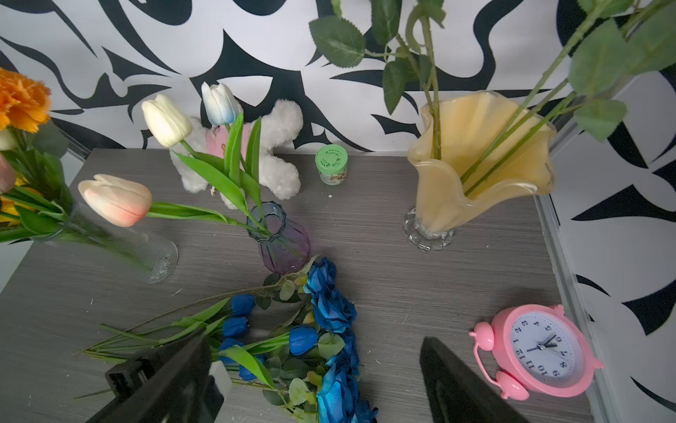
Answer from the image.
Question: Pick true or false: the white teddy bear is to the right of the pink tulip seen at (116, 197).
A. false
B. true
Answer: B

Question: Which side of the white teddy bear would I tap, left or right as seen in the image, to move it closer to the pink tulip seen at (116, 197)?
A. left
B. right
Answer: B

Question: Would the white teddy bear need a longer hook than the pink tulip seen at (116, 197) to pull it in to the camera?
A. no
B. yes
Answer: B

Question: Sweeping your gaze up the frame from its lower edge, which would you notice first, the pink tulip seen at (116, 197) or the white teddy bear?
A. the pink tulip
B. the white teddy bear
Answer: A

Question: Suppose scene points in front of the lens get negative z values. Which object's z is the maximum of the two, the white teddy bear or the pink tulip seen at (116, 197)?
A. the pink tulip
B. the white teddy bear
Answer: A

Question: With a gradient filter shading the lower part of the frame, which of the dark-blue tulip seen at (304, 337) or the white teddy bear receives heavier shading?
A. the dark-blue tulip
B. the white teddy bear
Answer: A

